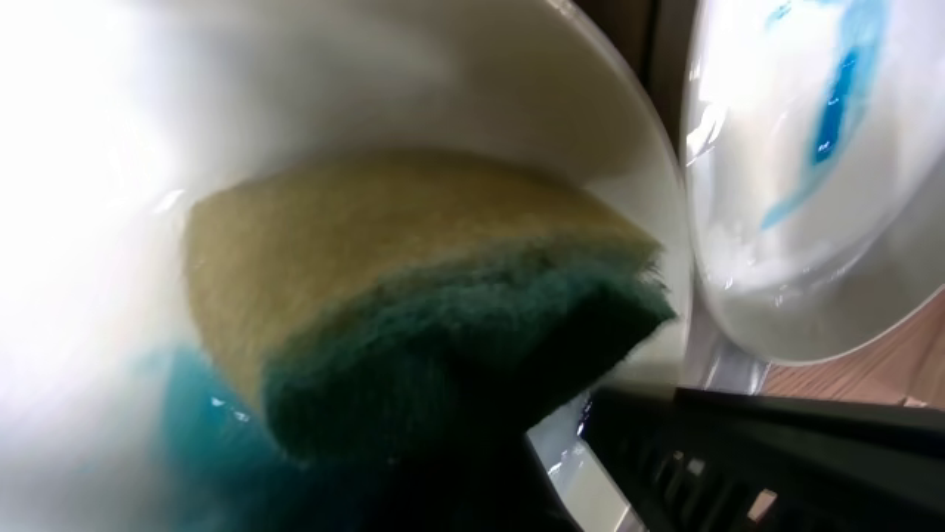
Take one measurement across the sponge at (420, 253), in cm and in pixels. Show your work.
True span ≈ 5.3 cm
Endpoints: (404, 152), (452, 443)
Span in pixels = sqrt((452 - 404)^2 + (443 - 152)^2) = 295 px
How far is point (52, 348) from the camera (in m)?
0.07
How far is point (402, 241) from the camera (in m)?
0.08
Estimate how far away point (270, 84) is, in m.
0.07
